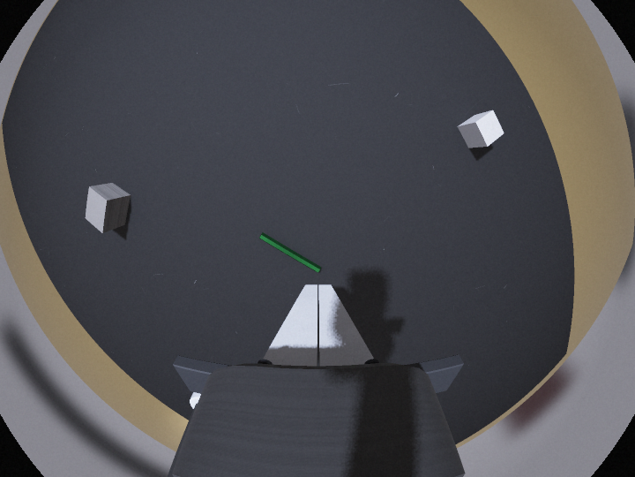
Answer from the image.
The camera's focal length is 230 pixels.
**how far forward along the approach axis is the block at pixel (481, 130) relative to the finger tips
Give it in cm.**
Looks like 6.9 centimetres.

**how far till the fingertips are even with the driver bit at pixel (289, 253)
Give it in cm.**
The driver bit at pixel (289, 253): 8.3 centimetres.

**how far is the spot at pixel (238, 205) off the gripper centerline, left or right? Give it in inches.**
For the spot at pixel (238, 205): 3.1 inches to the left.

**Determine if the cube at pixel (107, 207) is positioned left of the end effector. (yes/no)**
Yes

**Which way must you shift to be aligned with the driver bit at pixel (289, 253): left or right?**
Confirmed: left.

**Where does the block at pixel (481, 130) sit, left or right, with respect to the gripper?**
Right, I think.

